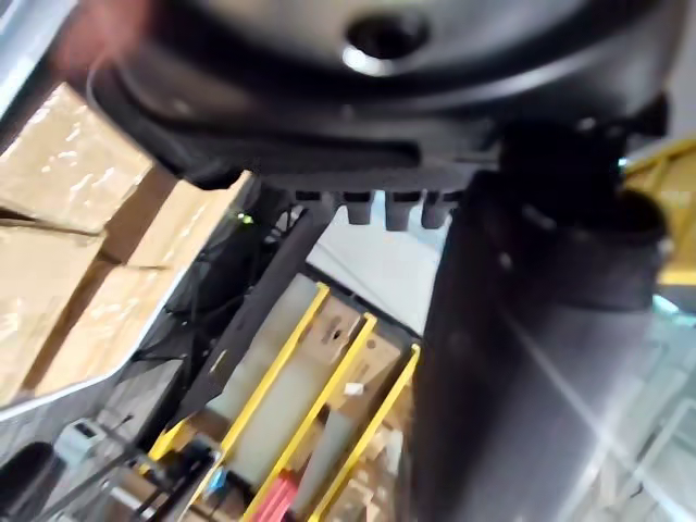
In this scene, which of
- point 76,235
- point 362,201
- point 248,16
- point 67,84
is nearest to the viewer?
point 248,16

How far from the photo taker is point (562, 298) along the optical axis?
0.156 feet

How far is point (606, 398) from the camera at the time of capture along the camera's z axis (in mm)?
49

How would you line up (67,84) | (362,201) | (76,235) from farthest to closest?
(76,235) → (67,84) → (362,201)

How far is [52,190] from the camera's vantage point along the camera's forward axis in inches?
12.94

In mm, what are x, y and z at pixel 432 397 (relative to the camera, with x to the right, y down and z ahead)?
(14, 24, 65)

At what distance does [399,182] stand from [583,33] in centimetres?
3.5

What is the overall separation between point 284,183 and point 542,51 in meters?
0.050

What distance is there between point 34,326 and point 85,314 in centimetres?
7.1

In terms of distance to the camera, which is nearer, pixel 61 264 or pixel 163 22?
pixel 163 22

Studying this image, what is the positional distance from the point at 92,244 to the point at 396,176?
20.76 inches

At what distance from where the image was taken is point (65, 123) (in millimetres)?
300

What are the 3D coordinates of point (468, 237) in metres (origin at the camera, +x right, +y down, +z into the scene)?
(0.018, -0.007, 0.054)

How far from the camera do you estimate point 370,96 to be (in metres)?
0.044

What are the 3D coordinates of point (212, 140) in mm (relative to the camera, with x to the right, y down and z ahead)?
(-23, -21, 50)

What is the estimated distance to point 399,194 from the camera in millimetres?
93

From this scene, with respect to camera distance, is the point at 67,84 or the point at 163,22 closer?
the point at 163,22

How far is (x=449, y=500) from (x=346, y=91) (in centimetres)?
7.4

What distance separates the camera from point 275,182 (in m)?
0.069

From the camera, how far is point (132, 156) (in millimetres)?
393

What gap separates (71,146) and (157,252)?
264mm

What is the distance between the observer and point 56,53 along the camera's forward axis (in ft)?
0.865

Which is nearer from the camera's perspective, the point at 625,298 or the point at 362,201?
the point at 625,298
